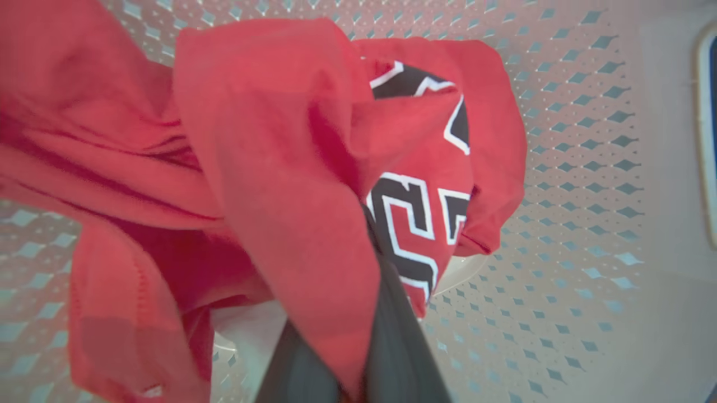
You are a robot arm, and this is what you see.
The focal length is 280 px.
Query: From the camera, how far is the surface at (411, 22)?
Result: 15.6cm
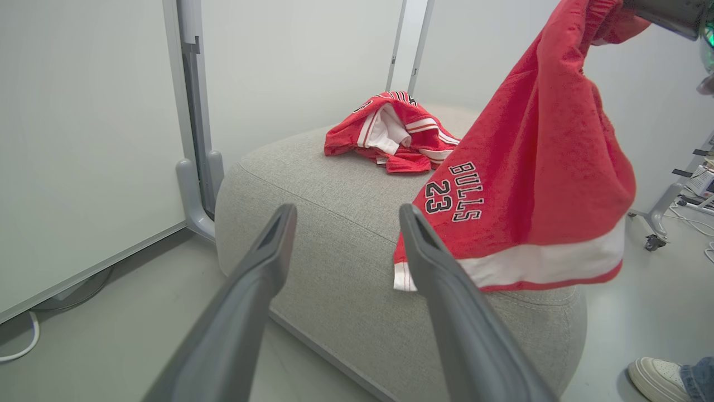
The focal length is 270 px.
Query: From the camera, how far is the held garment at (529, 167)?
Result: 22.3cm
